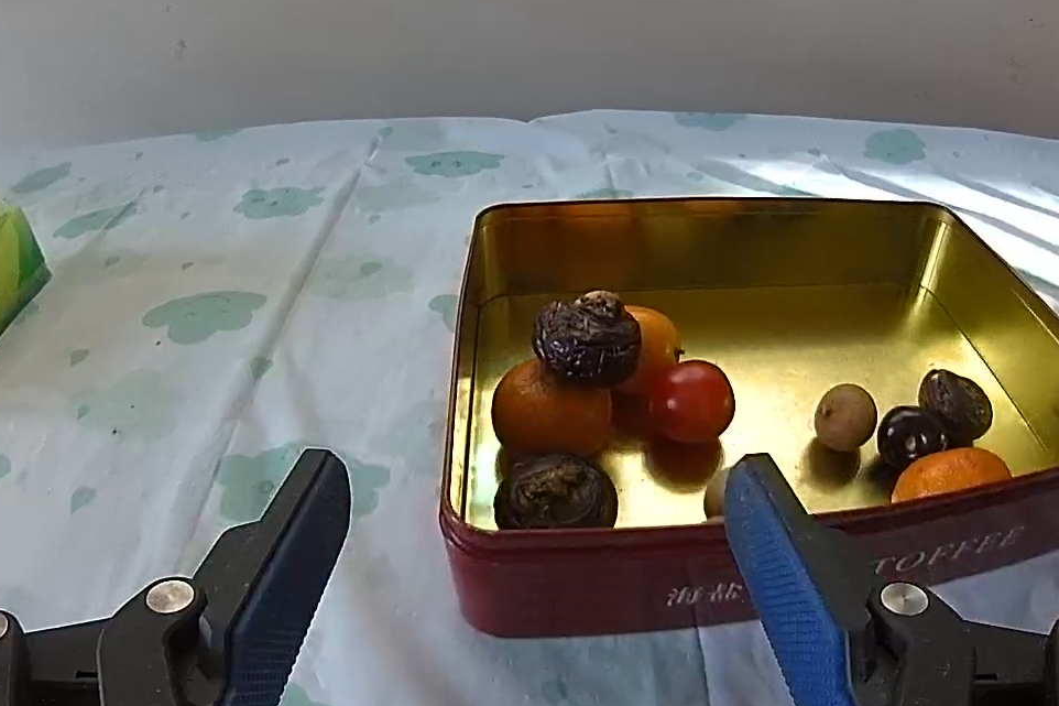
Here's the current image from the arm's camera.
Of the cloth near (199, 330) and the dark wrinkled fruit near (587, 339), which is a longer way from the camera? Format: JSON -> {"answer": "cloth"}
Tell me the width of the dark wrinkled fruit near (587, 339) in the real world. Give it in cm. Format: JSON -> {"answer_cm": 4}
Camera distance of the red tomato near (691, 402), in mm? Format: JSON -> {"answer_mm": 230}
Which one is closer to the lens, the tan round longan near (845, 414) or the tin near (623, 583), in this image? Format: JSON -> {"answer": "tin"}
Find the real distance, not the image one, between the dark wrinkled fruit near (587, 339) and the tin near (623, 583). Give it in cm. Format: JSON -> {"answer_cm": 8}
